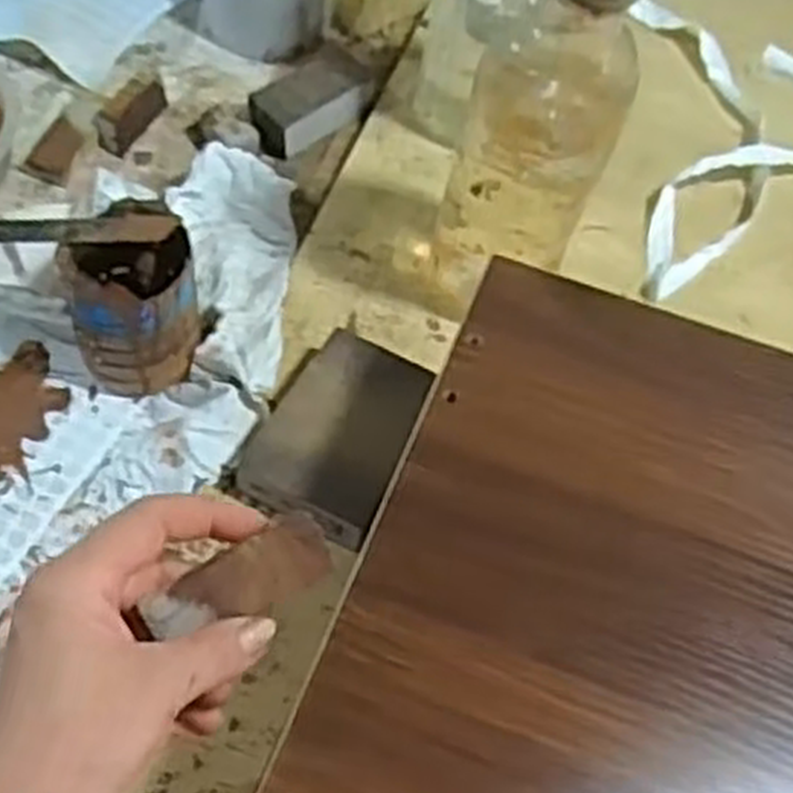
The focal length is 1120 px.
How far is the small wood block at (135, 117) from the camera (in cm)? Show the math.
Opposite edges: (159, 78), (100, 147)
Physical size: about 5.5 cm
Size in the image = sqrt((159 - 100)^2 + (147 - 78)^2) = 91 px
Distance = focal length * physical size / size in the image = 1120 * 5.5 / 91 = 67.7 cm
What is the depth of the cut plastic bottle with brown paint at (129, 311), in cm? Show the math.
Opposite edges: (129, 200), (129, 397)
Physical size: about 10.1 cm
Size in the image = 397 - 200 = 197 px
Distance = focal length * physical size / size in the image = 1120 * 10.1 / 197 = 57.4 cm
